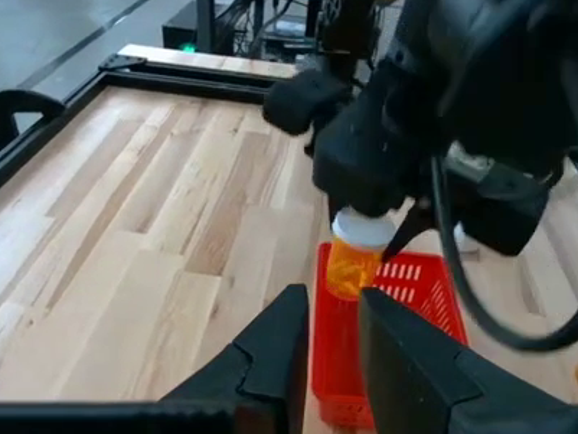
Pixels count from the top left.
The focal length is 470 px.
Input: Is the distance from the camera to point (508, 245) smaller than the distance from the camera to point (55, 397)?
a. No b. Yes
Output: b. Yes
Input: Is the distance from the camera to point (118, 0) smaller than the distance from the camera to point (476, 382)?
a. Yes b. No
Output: b. No
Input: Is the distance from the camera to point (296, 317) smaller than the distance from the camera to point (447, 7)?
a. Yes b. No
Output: a. Yes
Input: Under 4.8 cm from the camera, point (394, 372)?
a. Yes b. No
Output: b. No
